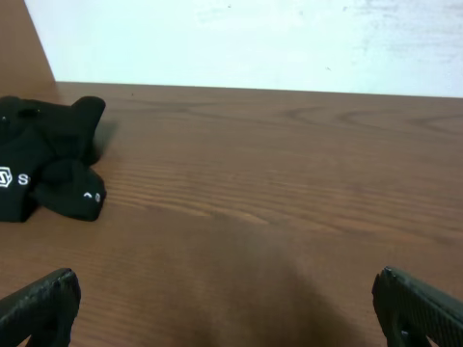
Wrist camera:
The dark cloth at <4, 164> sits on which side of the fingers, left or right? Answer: left
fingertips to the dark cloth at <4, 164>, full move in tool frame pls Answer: left 247 mm, down 69 mm and forward 241 mm
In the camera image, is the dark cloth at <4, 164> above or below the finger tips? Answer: above
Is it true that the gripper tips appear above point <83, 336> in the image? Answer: yes
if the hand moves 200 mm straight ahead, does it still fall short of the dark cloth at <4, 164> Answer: yes
